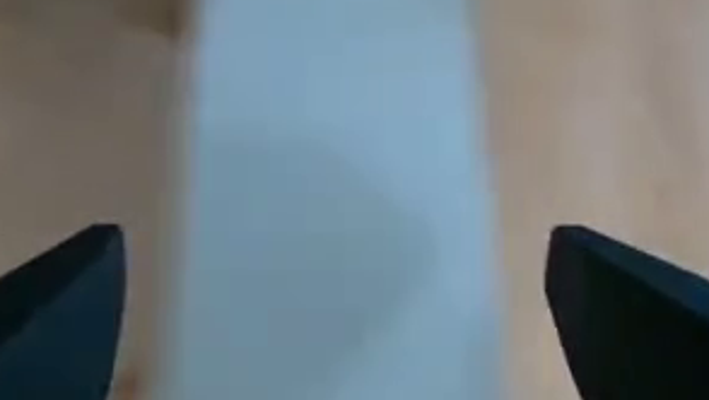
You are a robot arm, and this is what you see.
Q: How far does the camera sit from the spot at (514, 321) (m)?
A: 0.218
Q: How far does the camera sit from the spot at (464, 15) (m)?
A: 0.155
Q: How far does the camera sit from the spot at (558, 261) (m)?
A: 0.106
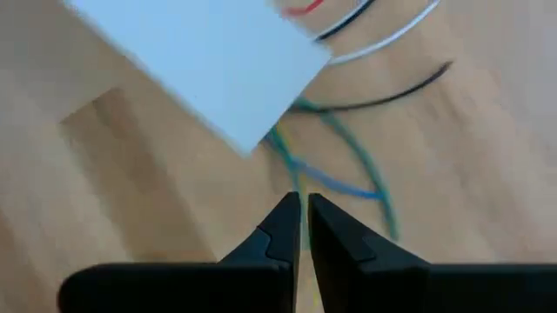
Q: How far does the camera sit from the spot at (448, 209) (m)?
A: 0.151
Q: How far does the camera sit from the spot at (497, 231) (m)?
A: 0.149
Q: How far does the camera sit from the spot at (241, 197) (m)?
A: 0.158
